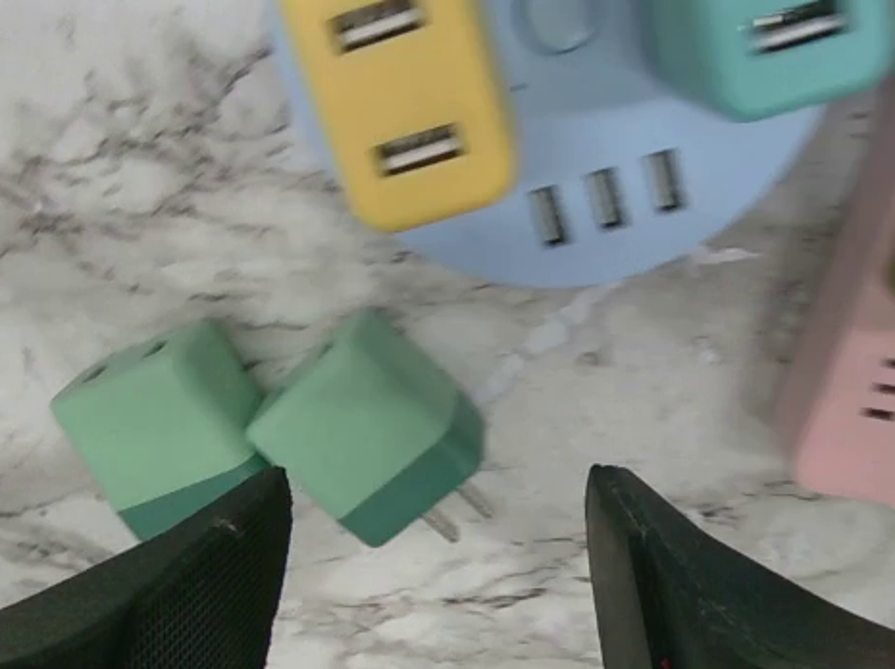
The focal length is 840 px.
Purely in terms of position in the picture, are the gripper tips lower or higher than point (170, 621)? Higher.
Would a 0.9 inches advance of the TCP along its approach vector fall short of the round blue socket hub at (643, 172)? Yes.
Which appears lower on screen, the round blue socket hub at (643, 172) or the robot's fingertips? The robot's fingertips.
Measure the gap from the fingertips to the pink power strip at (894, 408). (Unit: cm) 10.9 centimetres.
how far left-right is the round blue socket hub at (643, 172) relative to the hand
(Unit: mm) 40 millimetres to the right.
